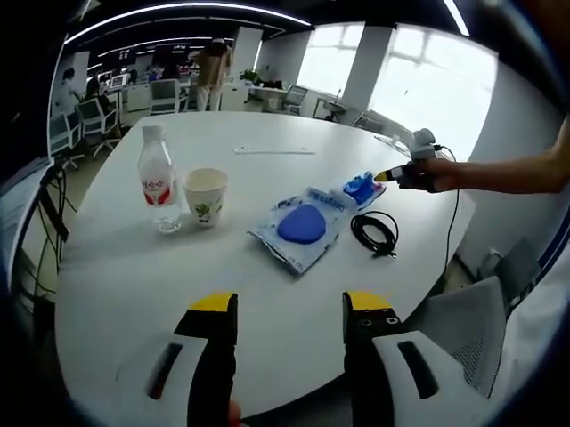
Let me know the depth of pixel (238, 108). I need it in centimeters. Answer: ~274 cm
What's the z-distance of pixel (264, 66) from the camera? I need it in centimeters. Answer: ~482 cm
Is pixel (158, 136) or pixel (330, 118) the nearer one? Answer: Pixel (158, 136)
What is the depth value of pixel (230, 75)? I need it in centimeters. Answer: ~426 cm
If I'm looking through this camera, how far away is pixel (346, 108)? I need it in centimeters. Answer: ~277 cm
